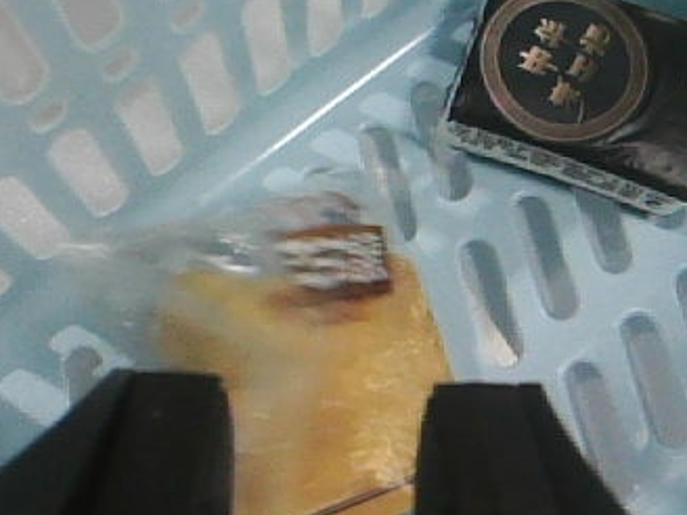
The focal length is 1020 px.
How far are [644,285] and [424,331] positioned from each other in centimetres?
10.8

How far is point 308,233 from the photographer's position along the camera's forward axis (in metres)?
0.225

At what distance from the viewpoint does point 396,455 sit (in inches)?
8.33

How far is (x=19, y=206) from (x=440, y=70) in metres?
0.136

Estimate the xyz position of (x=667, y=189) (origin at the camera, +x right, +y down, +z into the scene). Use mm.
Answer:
(91, -19, 288)

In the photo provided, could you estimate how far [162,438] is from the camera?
0.100 meters

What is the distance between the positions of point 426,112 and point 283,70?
50 millimetres

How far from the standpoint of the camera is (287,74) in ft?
0.970

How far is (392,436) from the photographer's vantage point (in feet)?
0.696

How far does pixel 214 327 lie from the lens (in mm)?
215

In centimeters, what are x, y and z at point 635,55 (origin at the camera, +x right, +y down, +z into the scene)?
(8.4, -5.8, 29.5)

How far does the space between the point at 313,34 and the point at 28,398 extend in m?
0.131

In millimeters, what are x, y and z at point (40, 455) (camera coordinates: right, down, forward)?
(-27, 18, 94)

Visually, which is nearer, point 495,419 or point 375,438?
point 495,419

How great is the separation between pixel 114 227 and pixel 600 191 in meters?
0.143

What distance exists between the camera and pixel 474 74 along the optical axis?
0.953 feet

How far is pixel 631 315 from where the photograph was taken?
0.993ft

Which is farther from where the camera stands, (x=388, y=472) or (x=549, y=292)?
(x=549, y=292)

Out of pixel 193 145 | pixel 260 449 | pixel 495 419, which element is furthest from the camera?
pixel 193 145

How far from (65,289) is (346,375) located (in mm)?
119

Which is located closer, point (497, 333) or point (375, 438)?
point (375, 438)

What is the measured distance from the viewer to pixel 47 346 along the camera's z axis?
0.975 feet

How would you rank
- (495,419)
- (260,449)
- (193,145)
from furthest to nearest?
(193,145), (260,449), (495,419)
